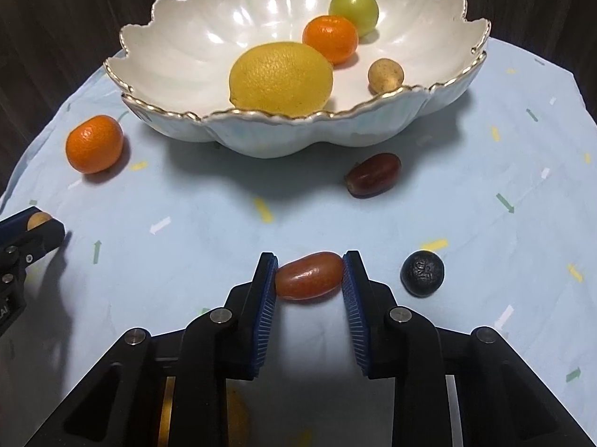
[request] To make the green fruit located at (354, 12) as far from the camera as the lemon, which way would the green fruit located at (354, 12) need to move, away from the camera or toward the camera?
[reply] toward the camera
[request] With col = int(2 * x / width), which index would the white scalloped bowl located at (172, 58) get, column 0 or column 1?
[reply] column 0
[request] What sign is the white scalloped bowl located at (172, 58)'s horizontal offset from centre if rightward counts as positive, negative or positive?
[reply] negative
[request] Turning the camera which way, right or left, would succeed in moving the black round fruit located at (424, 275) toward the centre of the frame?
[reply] right
